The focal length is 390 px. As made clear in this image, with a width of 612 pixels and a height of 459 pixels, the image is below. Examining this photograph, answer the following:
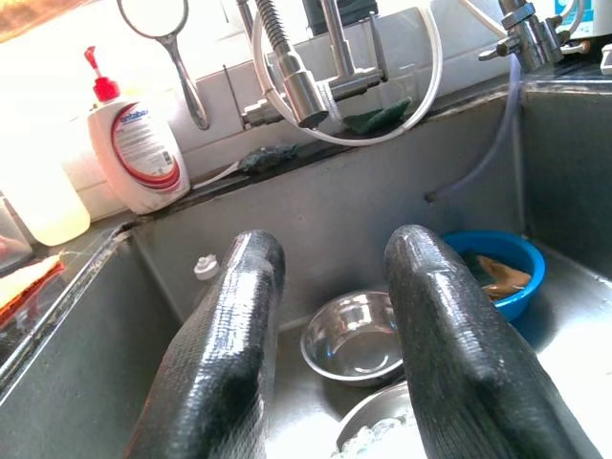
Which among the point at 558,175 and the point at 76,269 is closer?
the point at 76,269

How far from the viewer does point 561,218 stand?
18.25 inches

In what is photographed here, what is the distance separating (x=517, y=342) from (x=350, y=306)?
42.4 centimetres

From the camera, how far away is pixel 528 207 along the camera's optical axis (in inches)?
20.30

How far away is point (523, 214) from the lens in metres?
0.527

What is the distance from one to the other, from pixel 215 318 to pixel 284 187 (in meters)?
0.419

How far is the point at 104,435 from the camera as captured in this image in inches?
11.75

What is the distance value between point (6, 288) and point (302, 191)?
32.4 cm

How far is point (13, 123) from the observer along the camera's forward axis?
17.56 inches

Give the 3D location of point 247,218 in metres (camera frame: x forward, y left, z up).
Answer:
(0.484, 0.077, 0.012)

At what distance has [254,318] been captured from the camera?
6.5cm

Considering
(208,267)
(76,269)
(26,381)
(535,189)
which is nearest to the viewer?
(26,381)

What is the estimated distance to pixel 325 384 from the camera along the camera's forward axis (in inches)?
17.33

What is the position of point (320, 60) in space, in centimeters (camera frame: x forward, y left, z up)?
(48.1, -1.6, 21.0)

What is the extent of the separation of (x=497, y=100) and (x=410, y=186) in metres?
0.147

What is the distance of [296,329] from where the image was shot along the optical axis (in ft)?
1.755

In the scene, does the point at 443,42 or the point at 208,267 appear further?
the point at 443,42

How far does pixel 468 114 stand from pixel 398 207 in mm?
144

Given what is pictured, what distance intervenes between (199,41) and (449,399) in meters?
0.535

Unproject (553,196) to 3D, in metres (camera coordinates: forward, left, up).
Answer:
(0.464, -0.298, 0.038)

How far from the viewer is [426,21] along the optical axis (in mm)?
482

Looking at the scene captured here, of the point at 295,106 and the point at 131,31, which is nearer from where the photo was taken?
the point at 295,106

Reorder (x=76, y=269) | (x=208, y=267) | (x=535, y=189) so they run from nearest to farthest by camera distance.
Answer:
(x=76, y=269)
(x=208, y=267)
(x=535, y=189)
